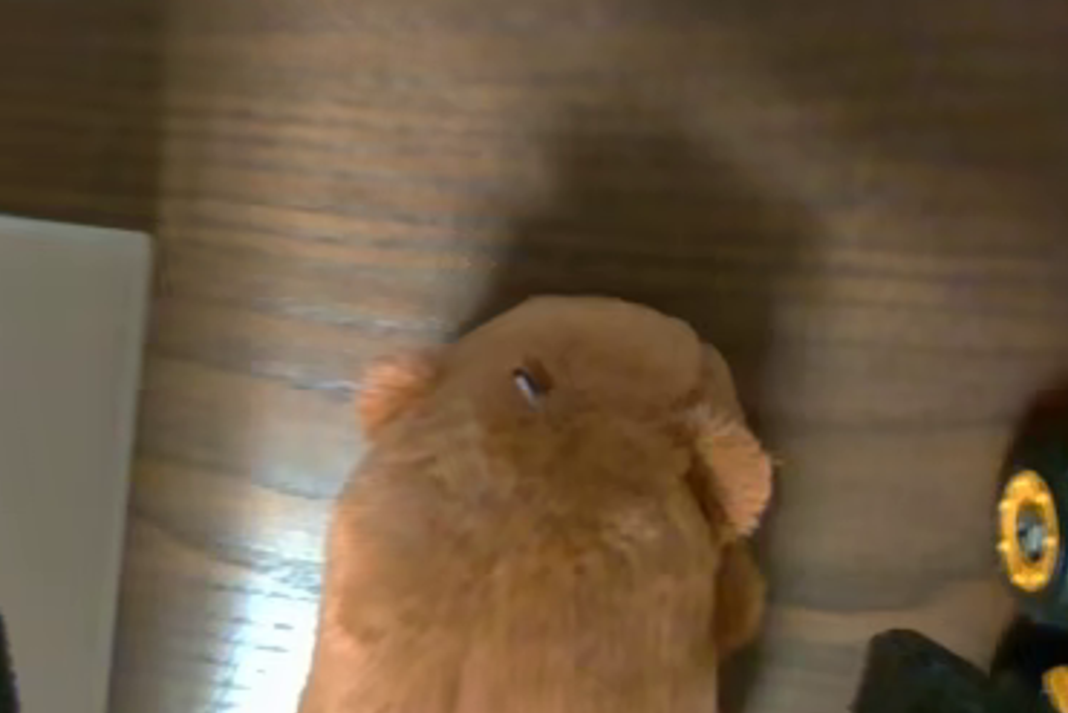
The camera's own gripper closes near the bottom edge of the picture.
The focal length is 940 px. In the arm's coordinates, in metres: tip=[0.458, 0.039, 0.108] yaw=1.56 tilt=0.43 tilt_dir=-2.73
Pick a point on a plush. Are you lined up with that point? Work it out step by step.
Plush: pixel (541, 598)
Spot straight below the gripper: (481, 578)
Offset right in the picture ≈ 0.008 m
Offset up in the picture ≈ -0.002 m
Picture right, in the arm's axes = (cos(yaw), sin(yaw)) = (cos(1.56), sin(1.56)) = (0.011, 1.000)
Picture up, in the arm's axes = (-sin(yaw), cos(yaw)) = (-1.000, 0.011)
Move = offset right × picture right + offset up × picture up = 0.008 × (0.011, 1.000) + (-0.002) × (-1.000, 0.011) = (0.002, 0.008) m
New position = tip + move = (0.458, 0.039) + (0.002, 0.008) = (0.460, 0.047) m
Distance to move = √(0.002² + 0.008²) = 0.008 m
Lined up (within 0.02 m)? 0.008 < 0.02, so yes
